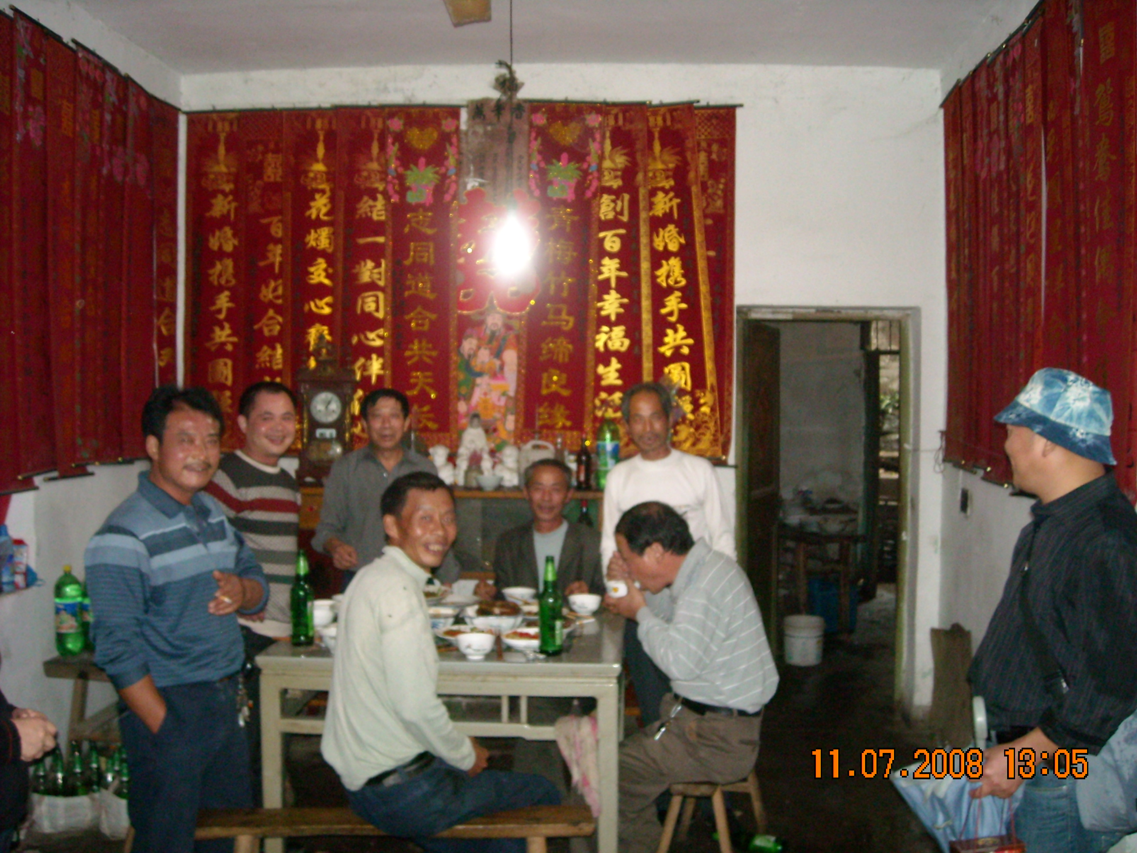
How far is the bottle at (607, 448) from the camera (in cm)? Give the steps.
Opposite edges: (606, 416), (605, 485)
Physical span: about 31.9 cm
Apparent span = sqrt((606 - 605)^2 + (485 - 416)^2) = 69 px
Focal length: about 1150 px
Distance from the camera = focal length * physical span / apparent span = 1150 * 31.9 / 69 = 531.7 cm
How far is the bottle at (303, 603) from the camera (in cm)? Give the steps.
Opposite edges: (300, 549), (302, 645)
Physical span: about 29.0 cm
Apparent span = sqrt((302 - 300)^2 + (645 - 549)^2) = 96 px
Distance from the camera = focal length * physical span / apparent span = 1150 * 29.0 / 96 = 347.4 cm
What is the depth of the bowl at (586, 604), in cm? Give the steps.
Opposite edges: (567, 601), (601, 601)
Physical span: about 11.3 cm
Apparent span = 601 - 567 = 34 px
Distance from the camera = focal length * physical span / apparent span = 1150 * 11.3 / 34 = 382.2 cm
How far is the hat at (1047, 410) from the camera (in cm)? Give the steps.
Opposite edges: (997, 414), (1114, 463)
Physical span: about 26.0 cm
Apparent span = sqrt((1114 - 997)^2 + (463 - 414)^2) = 127 px
Distance from the camera = focal length * physical span / apparent span = 1150 * 26.0 / 127 = 235.4 cm
